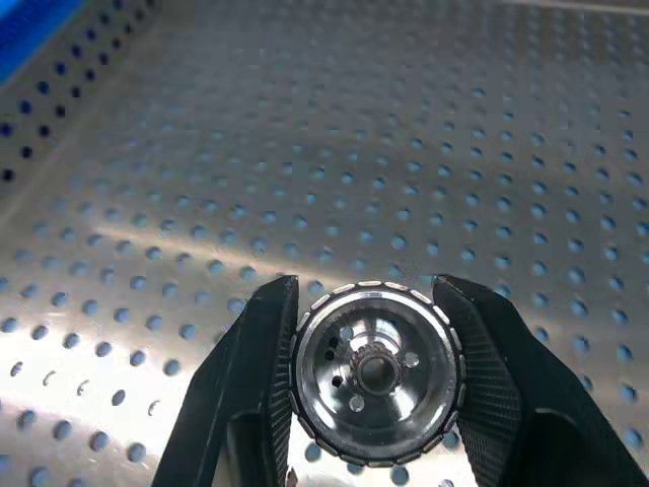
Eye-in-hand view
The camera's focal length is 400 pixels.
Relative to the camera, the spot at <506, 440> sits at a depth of 63 millimetres.
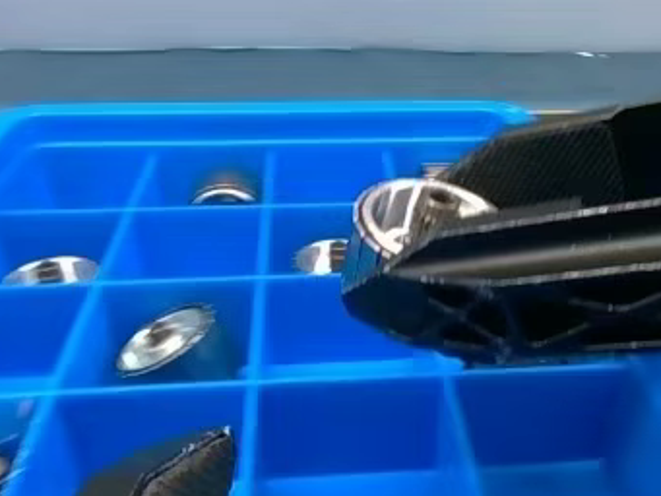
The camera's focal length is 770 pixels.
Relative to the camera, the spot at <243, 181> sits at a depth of 321 millimetres.
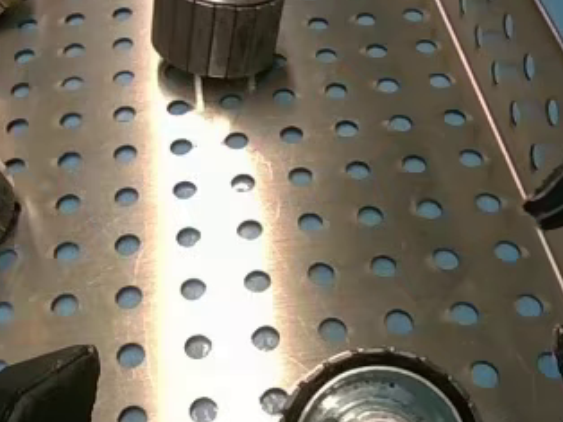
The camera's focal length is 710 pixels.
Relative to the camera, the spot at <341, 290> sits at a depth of 154 millimetres.
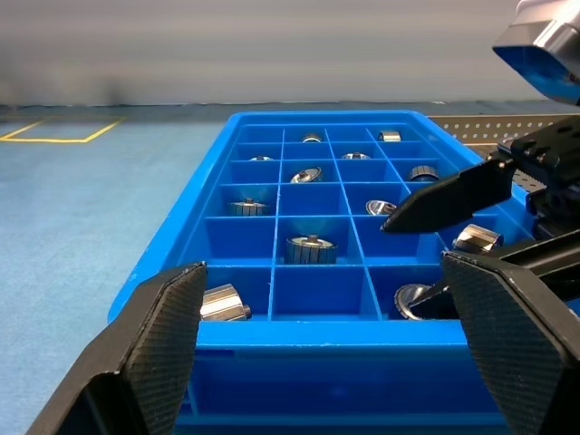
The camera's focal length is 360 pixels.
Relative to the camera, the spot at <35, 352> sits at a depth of 198 millimetres.
